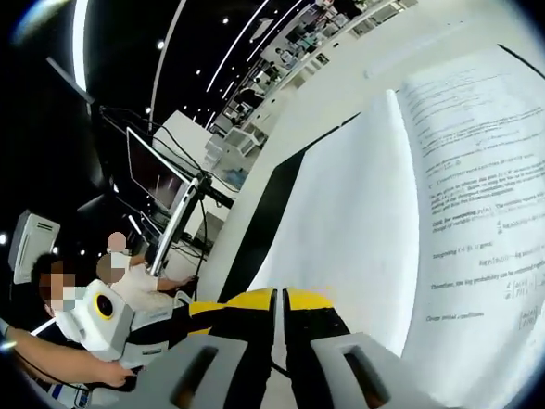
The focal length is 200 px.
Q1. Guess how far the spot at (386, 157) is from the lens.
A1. Approx. 146 millimeters.

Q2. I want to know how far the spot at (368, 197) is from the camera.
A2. Approx. 146 millimeters.

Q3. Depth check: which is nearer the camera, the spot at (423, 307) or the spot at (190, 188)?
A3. The spot at (423, 307).

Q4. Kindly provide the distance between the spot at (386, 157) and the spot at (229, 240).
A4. Approx. 353 millimeters.

